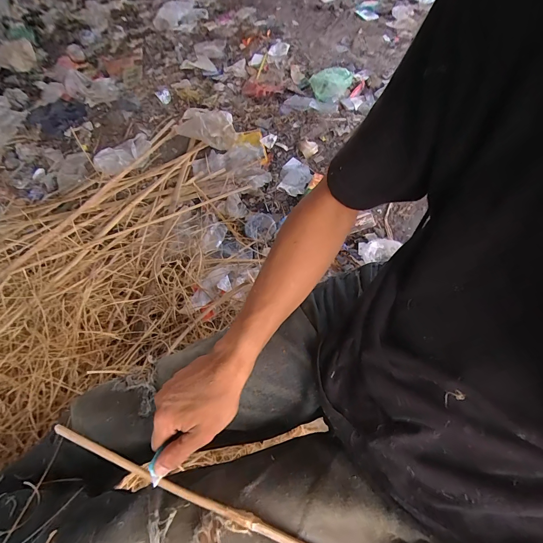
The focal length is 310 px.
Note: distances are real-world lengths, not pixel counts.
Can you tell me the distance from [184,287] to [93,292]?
0.212 meters

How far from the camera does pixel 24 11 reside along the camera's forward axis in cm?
147.6

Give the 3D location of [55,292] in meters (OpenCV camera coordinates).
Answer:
(-0.536, 0.053, 0.780)

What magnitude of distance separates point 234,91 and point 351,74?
0.446 m

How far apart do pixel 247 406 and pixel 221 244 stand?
0.524 metres

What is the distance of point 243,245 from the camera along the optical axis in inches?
34.22

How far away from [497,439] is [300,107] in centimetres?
111.2

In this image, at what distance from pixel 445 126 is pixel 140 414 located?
1.530 feet

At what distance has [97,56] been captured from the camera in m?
1.350

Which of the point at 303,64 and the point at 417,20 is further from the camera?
the point at 417,20

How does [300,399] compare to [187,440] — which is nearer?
[187,440]

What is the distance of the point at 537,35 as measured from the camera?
0.625ft

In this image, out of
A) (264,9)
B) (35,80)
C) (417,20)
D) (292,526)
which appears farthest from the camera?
(264,9)

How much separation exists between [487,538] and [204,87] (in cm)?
141.9

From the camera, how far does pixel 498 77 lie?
0.212m

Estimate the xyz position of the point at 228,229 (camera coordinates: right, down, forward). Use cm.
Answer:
(-12.4, -12.1, 90.3)

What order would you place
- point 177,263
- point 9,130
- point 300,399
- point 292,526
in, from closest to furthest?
1. point 292,526
2. point 300,399
3. point 177,263
4. point 9,130

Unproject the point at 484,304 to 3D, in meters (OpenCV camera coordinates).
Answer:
(0.197, 0.031, 0.291)

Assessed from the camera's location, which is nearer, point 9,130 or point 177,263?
point 177,263

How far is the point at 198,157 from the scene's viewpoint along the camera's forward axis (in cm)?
101.4

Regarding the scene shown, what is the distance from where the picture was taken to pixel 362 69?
4.087ft

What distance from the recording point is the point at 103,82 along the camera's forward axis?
1.261 metres

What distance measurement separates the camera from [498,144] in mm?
229
